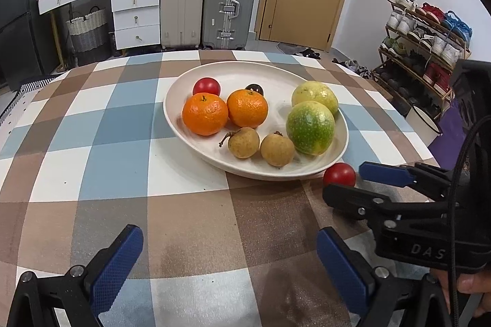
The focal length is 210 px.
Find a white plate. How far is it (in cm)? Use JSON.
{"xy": [234, 75], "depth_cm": 26.9}
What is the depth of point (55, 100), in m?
0.231
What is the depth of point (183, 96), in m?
0.225
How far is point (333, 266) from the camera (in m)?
0.082
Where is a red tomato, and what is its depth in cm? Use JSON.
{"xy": [205, 84], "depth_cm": 20.9}
